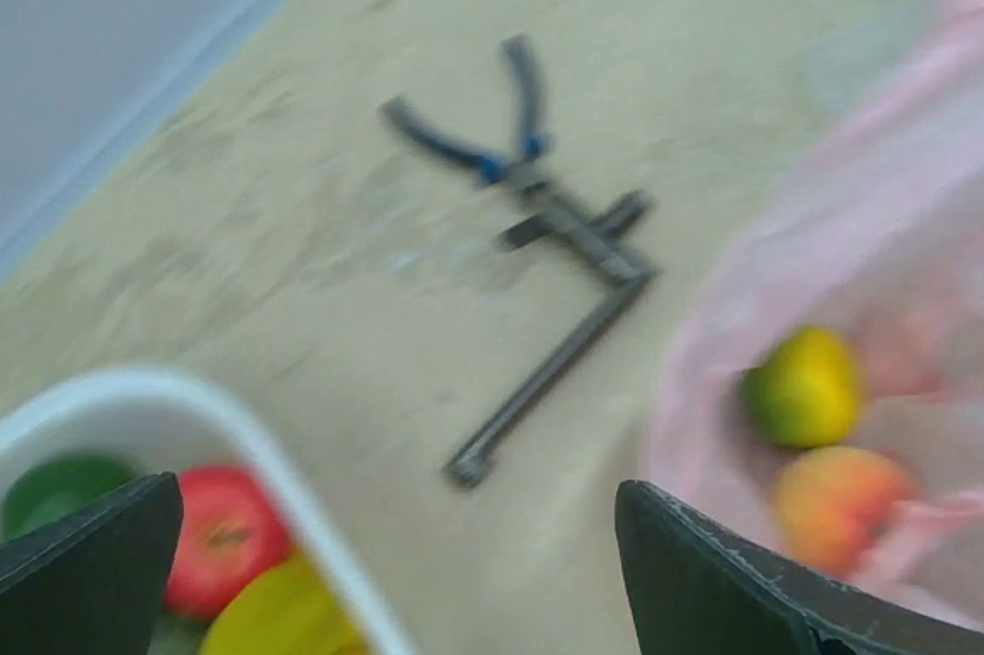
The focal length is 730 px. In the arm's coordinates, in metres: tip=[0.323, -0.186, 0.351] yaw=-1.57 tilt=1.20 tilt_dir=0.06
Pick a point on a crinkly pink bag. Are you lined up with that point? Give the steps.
Crinkly pink bag: at (940, 215)
Spot straight below the gripper: (484, 596)
Error right in the image ≈ 0.195 m
Error up in the image ≈ 0.133 m
Image right, in the arm's axes = (cos(yaw), sin(yaw)) = (cos(-1.57), sin(-1.57)) = (0.001, -1.000)
Image up, in the arm's axes = (-sin(yaw), cos(yaw)) = (1.000, 0.001)
Move = error right * image right + error up * image up = 0.195 * (0.001, -1.000) + 0.133 * (1.000, 0.001) = (0.133, -0.195) m
Target = tip + move = (0.323, -0.186) + (0.133, -0.195) = (0.456, -0.381) m
Length of the move = sqrt(0.133^2 + (-0.195)^2) = 0.236 m
Lined up (within 0.02 m)? 0.236 >= 0.02, so no
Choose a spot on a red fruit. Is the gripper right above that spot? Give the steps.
Red fruit: at (234, 541)
Spot straight below the gripper: (484, 596)
Error right in the image ≈ -0.116 m
Error up in the image ≈ 0.019 m
Image right, in the arm's axes = (cos(yaw), sin(yaw)) = (cos(-1.57), sin(-1.57)) = (0.001, -1.000)
Image up, in the arm's axes = (-sin(yaw), cos(yaw)) = (1.000, 0.001)
Move = error right * image right + error up * image up = -0.116 * (0.001, -1.000) + 0.019 * (1.000, 0.001) = (0.019, 0.116) m
Target = tip + move = (0.323, -0.186) + (0.019, 0.116) = (0.342, -0.070) m
Length of the move = sqrt(0.019^2 + 0.116^2) = 0.118 m
Lined up (within 0.02 m)? 0.118 >= 0.02, so no
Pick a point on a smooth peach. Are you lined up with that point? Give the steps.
Smooth peach: at (840, 487)
Spot straight below the gripper: (484, 596)
Error right in the image ≈ 0.197 m
Error up in the image ≈ 0.052 m
Image right, in the arm's axes = (cos(yaw), sin(yaw)) = (cos(-1.57), sin(-1.57)) = (0.001, -1.000)
Image up, in the arm's axes = (-sin(yaw), cos(yaw)) = (1.000, 0.001)
Move = error right * image right + error up * image up = 0.197 * (0.001, -1.000) + 0.052 * (1.000, 0.001) = (0.052, -0.197) m
Target = tip + move = (0.323, -0.186) + (0.052, -0.197) = (0.375, -0.383) m
Length of the move = sqrt(0.052^2 + (-0.197)^2) = 0.204 m
Lined up (within 0.02 m)? 0.204 >= 0.02, so no
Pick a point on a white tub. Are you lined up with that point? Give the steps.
White tub: at (148, 414)
Spot straight below the gripper: (484, 596)
Error right in the image ≈ -0.164 m
Error up in the image ≈ 0.082 m
Image right, in the arm's axes = (cos(yaw), sin(yaw)) = (cos(-1.57), sin(-1.57)) = (0.001, -1.000)
Image up, in the arm's axes = (-sin(yaw), cos(yaw)) = (1.000, 0.001)
Move = error right * image right + error up * image up = -0.164 * (0.001, -1.000) + 0.082 * (1.000, 0.001) = (0.082, 0.164) m
Target = tip + move = (0.323, -0.186) + (0.082, 0.164) = (0.405, -0.022) m
Length of the move = sqrt(0.082^2 + 0.164^2) = 0.183 m
Lined up (within 0.02 m)? 0.183 >= 0.02, so no
